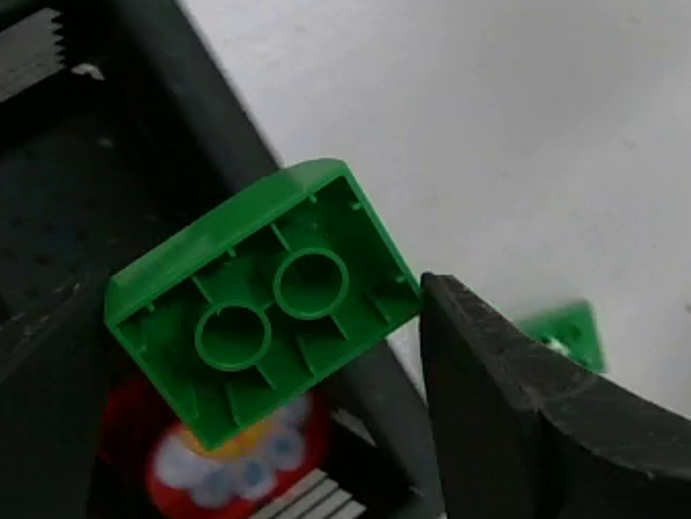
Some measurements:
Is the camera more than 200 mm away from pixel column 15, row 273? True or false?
true
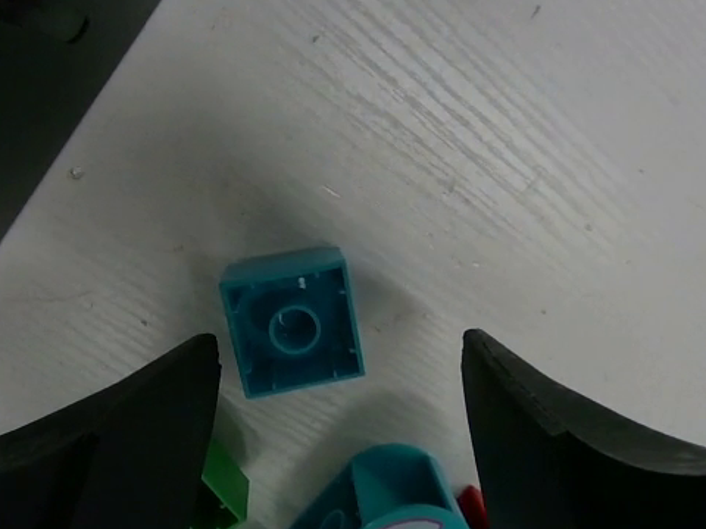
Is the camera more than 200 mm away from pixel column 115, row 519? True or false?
false
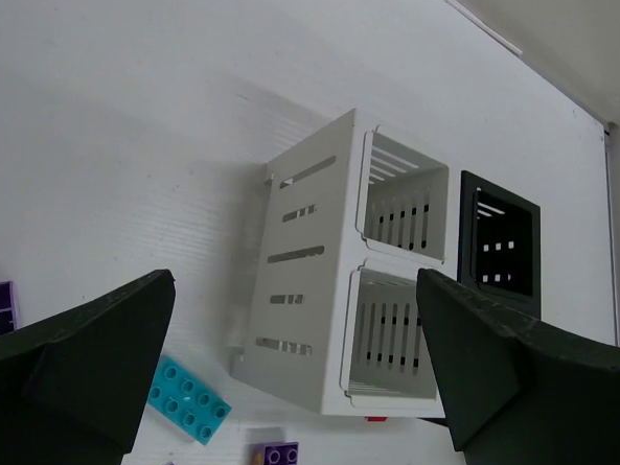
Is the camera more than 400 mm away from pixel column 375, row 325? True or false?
false
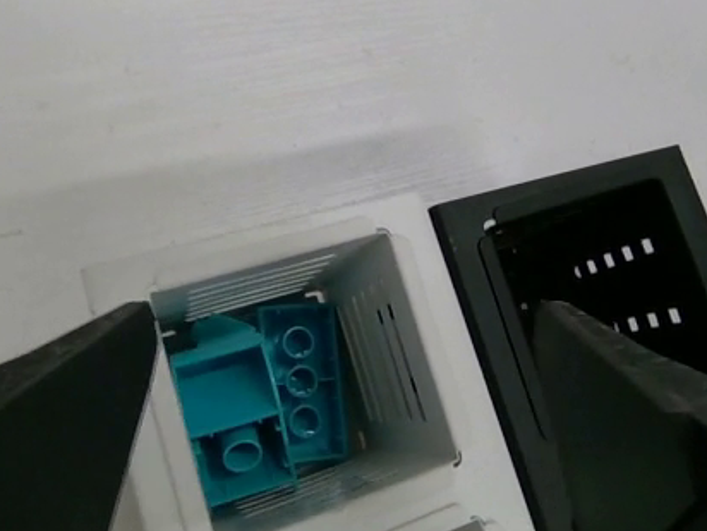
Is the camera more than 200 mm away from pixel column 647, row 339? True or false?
true
